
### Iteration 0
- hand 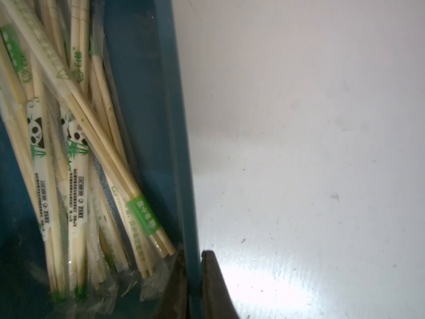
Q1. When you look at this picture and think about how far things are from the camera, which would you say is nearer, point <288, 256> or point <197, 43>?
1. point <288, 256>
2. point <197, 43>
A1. 2.


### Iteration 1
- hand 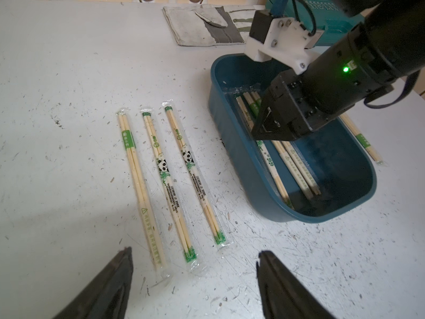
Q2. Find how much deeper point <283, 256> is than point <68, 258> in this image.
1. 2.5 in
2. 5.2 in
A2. 1.

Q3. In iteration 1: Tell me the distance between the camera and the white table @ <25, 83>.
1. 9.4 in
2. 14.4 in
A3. 1.


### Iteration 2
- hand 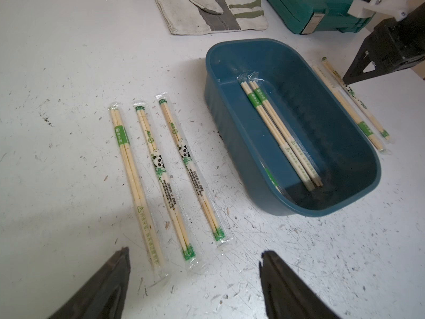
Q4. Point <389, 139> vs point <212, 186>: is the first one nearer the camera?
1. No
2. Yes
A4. 1.

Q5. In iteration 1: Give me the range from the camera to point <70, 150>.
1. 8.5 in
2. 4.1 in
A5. 1.

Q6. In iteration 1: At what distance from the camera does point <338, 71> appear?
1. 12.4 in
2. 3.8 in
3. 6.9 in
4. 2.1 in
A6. 3.

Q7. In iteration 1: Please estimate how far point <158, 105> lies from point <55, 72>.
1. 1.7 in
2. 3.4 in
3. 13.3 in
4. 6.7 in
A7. 4.

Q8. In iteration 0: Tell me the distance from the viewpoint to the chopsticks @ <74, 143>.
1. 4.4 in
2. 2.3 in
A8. 1.

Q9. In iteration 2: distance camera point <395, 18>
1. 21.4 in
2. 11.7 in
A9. 2.

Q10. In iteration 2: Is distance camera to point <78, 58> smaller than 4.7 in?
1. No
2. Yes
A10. 1.

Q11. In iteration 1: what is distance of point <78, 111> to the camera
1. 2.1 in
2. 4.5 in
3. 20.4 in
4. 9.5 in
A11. 4.

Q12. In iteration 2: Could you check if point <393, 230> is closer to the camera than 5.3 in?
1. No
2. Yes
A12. 1.

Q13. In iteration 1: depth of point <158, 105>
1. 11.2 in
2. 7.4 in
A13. 1.

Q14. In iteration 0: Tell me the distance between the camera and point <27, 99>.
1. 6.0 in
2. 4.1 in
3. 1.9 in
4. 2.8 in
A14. 2.

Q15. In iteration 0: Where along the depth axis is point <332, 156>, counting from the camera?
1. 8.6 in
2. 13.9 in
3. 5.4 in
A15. 3.

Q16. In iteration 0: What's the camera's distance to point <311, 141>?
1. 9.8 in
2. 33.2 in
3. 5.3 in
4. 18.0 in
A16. 3.

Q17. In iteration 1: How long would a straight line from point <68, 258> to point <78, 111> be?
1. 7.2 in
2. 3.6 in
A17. 1.

